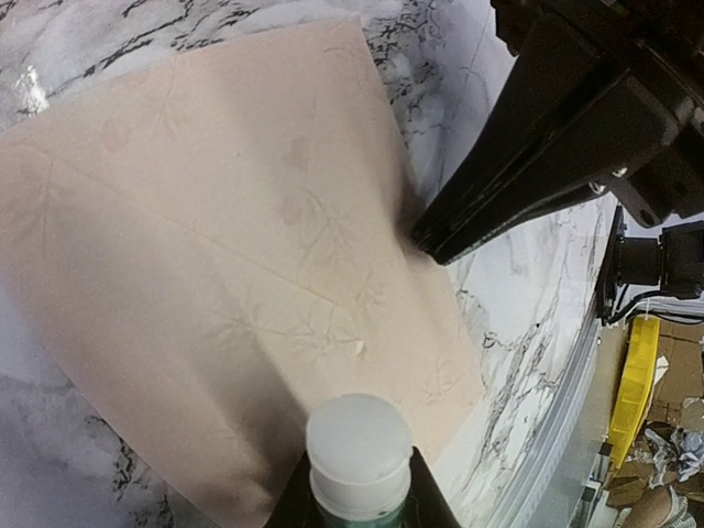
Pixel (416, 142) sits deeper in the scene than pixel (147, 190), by 56 mm.
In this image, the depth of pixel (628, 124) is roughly 71 mm.
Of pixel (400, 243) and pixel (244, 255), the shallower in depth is pixel (244, 255).
